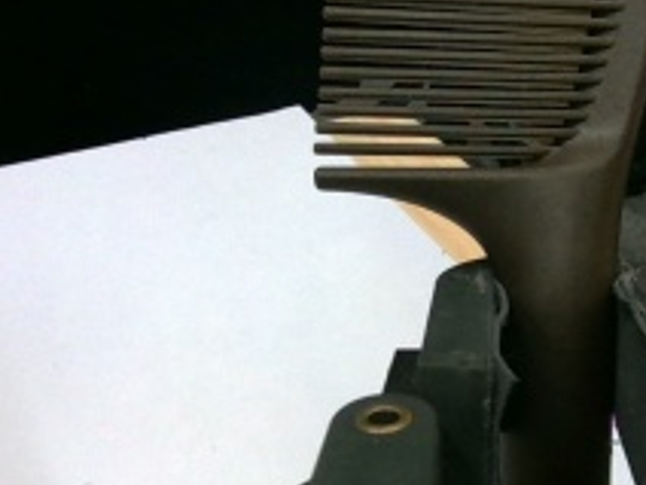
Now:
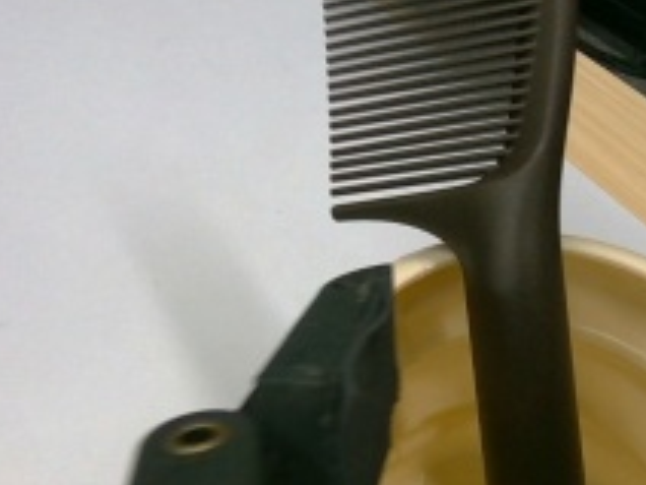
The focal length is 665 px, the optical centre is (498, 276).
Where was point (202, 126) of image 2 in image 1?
[243, 303]
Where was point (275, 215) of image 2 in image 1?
[306, 387]
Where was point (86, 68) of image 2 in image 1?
[143, 243]
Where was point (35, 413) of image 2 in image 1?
out of view
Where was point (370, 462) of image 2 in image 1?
on the gripper
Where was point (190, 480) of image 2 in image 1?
on the gripper
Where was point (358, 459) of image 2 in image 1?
on the gripper
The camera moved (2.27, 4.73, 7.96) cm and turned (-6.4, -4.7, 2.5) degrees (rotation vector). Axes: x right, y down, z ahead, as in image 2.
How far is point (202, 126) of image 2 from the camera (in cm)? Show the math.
Match in image 1: (243, 303)
Lens distortion: small
With the camera's turn undone = (243, 303) rotated by (6.4, 4.7, -2.5) degrees = (303, 239)
Parallax in y = 239 - 126 = 113 px
Pixels from centre = 239 - 276 = -37 px
Depth = (focal length · move down - pixels from centre · move ahead) / parallax = (665 · 4.73 - (-37) · 7.96) / 113 = (3145.45 - (-294.52)) / 113 = 3439.97 / 113 = 30.4 cm
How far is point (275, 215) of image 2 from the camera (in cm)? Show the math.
Match in image 1: (306, 387)
Lens distortion: small
With the camera's turn undone = (306, 387) rotated by (6.4, 4.7, -2.5) degrees = (369, 317)
Parallax in y = 317 - 215 = 102 px
Pixels from centre = 317 - 276 = 41 px
Depth = (focal length · move down - pixels from centre · move ahead) / parallax = (665 · 4.73 - 41 · 7.96) / 102 = (3145.45 - 326.36) / 102 = 2819.09 / 102 = 27.6 cm
